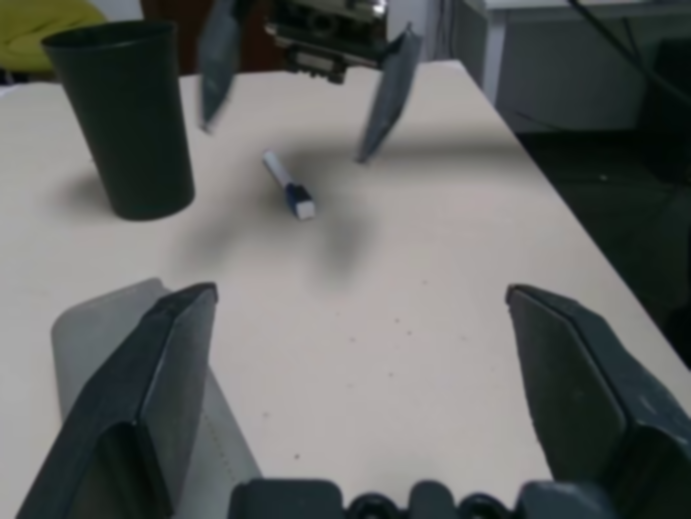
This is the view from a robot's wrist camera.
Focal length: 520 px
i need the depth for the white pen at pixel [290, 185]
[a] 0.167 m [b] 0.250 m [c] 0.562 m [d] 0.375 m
d
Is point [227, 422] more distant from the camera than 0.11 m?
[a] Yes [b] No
a
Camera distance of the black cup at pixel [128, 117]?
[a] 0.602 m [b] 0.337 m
b
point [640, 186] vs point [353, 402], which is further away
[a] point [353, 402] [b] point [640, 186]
b
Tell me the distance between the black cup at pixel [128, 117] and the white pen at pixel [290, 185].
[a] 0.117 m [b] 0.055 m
a
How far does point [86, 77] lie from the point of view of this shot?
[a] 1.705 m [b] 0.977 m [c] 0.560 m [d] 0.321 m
d
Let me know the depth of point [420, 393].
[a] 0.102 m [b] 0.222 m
b
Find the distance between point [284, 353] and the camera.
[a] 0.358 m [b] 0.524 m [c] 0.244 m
c
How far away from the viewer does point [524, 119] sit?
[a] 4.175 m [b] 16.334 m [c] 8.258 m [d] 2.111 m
d
